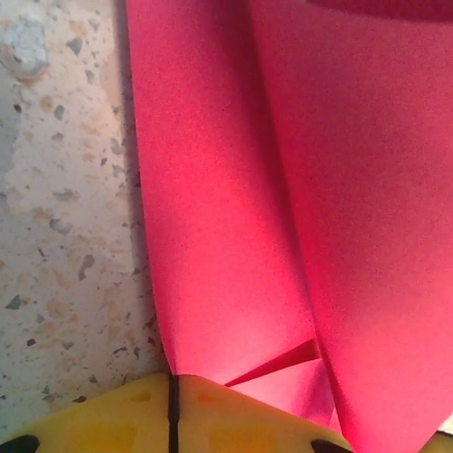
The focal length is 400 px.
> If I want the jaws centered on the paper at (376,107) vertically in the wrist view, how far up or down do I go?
0.062 m up in the wrist view.
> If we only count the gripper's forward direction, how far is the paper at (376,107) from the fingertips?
The paper at (376,107) is 0.011 m ahead.
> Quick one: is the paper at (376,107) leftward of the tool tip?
nope
